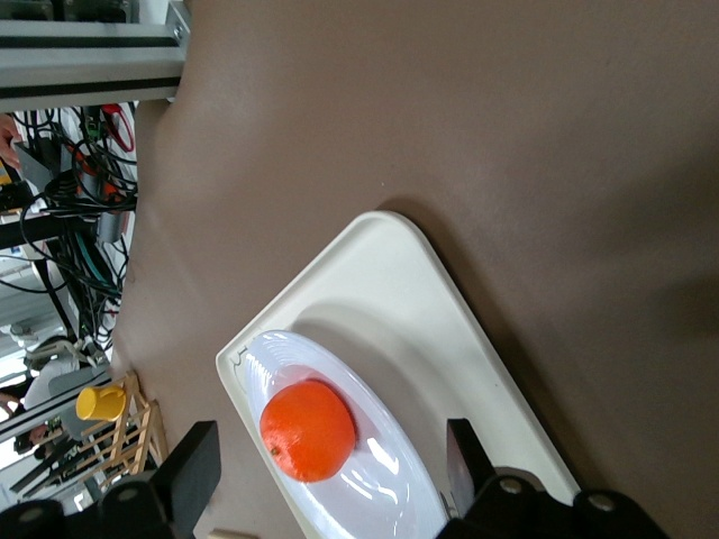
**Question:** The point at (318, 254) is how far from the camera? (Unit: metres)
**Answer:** 0.311 metres or so.

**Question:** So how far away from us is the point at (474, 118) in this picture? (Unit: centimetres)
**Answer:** I'd estimate 19.1 centimetres.

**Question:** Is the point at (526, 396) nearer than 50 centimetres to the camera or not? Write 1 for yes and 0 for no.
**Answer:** 1

